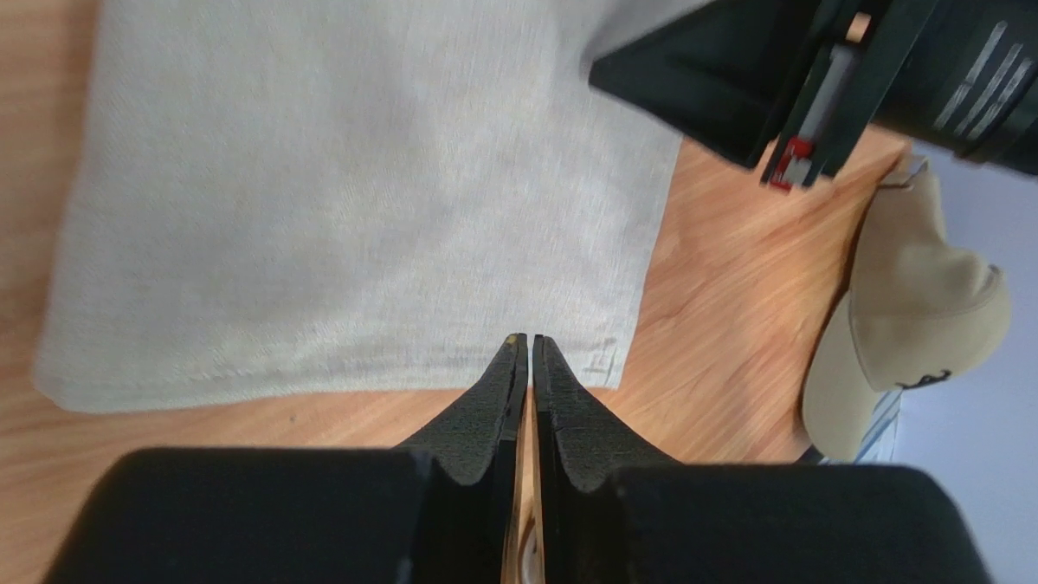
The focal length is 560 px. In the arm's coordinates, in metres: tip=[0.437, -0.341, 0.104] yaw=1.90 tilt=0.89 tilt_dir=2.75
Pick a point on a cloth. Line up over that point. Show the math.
Cloth: at (369, 197)
Going straight down, the gripper lands at: (387, 281)
Offset right in the image ≈ -0.006 m
Offset up in the image ≈ 0.033 m
Image right, in the arm's axes = (cos(yaw), sin(yaw)) = (cos(1.90), sin(1.90)) = (-0.323, 0.946)
Image up, in the arm's axes = (-sin(yaw), cos(yaw)) = (-0.946, -0.323)
Move = offset right × image right + offset up × image up = -0.006 × (-0.323, 0.946) + 0.033 × (-0.946, -0.323) = (-0.029, -0.016) m
Target = tip + move = (0.437, -0.341) + (-0.029, -0.016) = (0.408, -0.357) m
Length of the move = √((-0.029)² + (-0.016)²) = 0.033 m
Lined up before the move (within 0.02 m)? 0.033 ≥ 0.02, so no
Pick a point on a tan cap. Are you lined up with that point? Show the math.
Tan cap: at (918, 325)
Going straight down, the gripper lands at: (387, 281)
Offset right in the image ≈ 0.427 m
Offset up in the image ≈ -0.092 m
Image right, in the arm's axes = (cos(yaw), sin(yaw)) = (cos(1.90), sin(1.90)) = (-0.323, 0.946)
Image up, in the arm's axes = (-sin(yaw), cos(yaw)) = (-0.946, -0.323)
Move = offset right × image right + offset up × image up = 0.427 × (-0.323, 0.946) + (-0.092) × (-0.946, -0.323) = (-0.051, 0.434) m
Target = tip + move = (0.437, -0.341) + (-0.051, 0.434) = (0.386, 0.093) m
Length of the move = √((-0.051)² + 0.434²) = 0.437 m
Lined up (within 0.02 m)? 0.437 ≥ 0.02, so no
